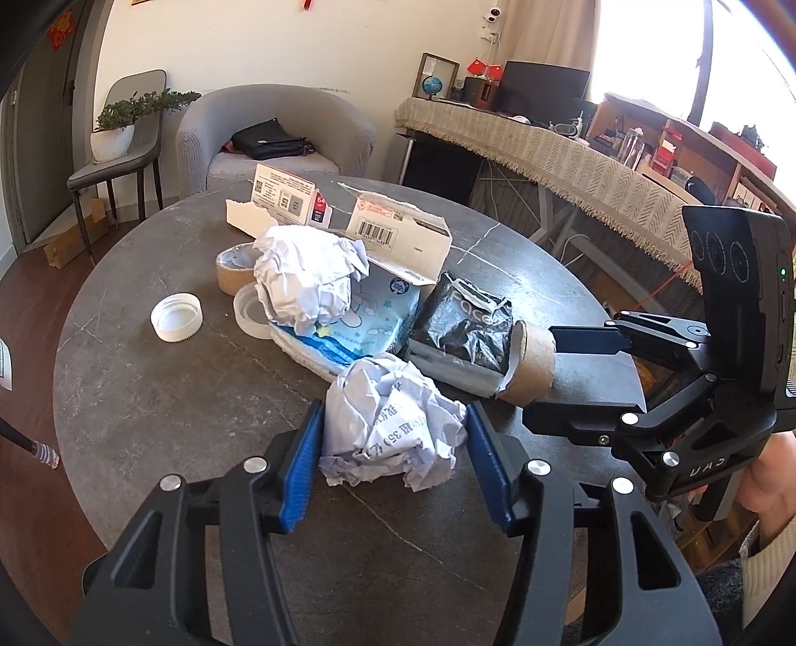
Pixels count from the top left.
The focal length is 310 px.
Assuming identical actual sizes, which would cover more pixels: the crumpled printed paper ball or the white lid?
The crumpled printed paper ball.
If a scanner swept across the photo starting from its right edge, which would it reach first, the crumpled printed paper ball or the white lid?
The crumpled printed paper ball.
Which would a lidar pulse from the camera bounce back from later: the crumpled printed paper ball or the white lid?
The white lid.
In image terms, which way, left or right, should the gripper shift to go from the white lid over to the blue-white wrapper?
Right.
